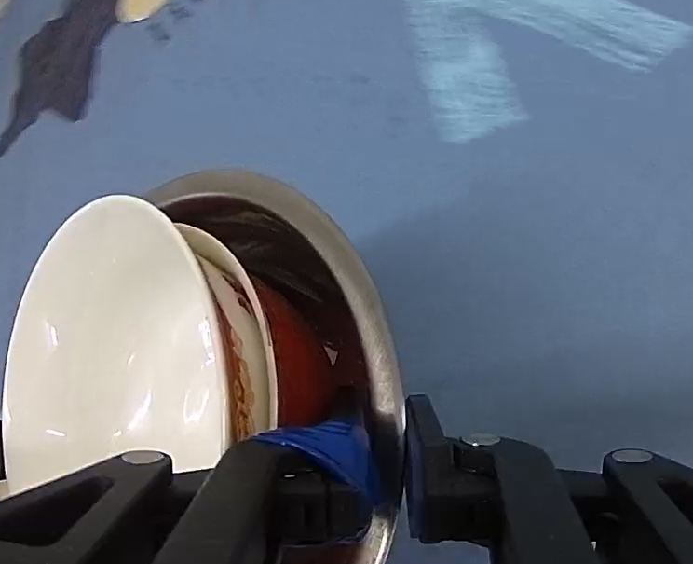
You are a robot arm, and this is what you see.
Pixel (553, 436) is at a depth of 22.8 cm.
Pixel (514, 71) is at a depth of 28.6 cm.
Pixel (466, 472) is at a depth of 10.2 cm.
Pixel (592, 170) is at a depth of 25.1 cm.
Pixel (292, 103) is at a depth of 35.8 cm.
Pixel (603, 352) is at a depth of 22.8 cm.
